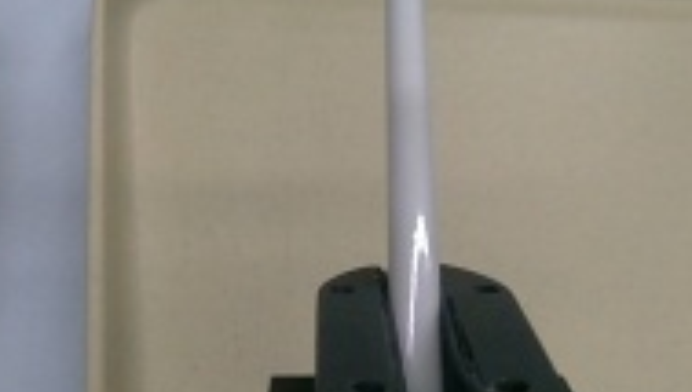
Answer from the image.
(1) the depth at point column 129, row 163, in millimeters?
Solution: 167 millimeters from the camera.
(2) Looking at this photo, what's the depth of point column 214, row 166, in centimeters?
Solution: 17.2 centimeters.
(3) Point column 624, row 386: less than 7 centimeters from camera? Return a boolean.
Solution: False
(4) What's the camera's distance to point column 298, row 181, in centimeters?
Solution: Close to 17.3 centimeters.
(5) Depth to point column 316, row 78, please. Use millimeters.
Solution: It's roughly 198 millimeters from the lens.
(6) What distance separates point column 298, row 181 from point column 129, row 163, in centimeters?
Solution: About 3.6 centimeters apart.
